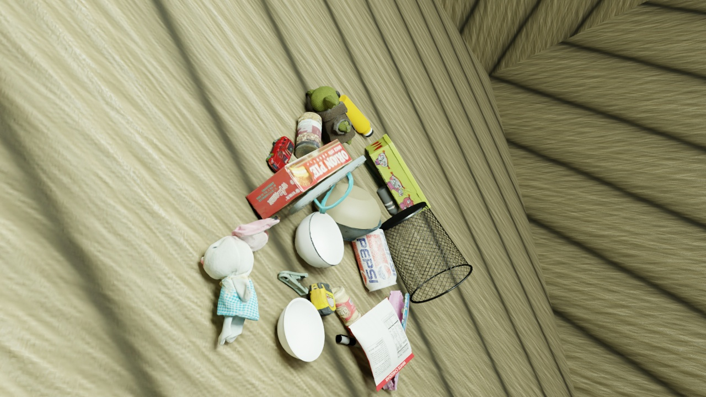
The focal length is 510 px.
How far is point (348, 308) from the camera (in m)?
1.026
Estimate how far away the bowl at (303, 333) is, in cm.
89.3
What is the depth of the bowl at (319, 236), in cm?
101.8
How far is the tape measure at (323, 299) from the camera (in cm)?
98.7
